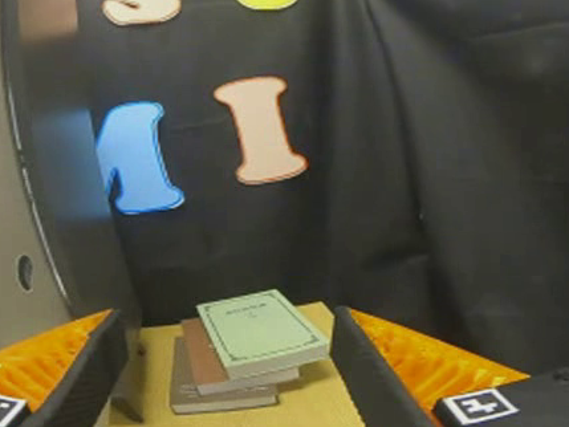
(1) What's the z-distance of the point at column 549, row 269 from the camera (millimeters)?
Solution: 746 mm
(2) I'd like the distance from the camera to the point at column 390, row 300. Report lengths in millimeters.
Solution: 1119 mm
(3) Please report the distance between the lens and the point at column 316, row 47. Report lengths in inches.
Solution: 40.4 in
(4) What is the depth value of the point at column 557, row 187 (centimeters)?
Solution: 70.8 cm
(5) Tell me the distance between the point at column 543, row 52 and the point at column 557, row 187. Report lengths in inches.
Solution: 11.0 in
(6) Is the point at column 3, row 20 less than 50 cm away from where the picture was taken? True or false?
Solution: True
